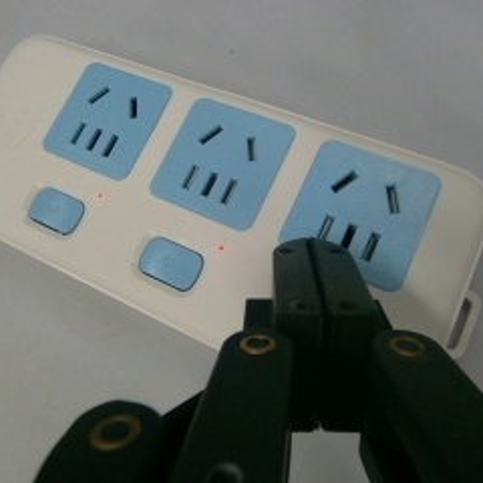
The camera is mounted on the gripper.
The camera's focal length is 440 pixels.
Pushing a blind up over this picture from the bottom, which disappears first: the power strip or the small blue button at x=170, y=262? The small blue button.
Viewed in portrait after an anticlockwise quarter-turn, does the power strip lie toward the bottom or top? Bottom.
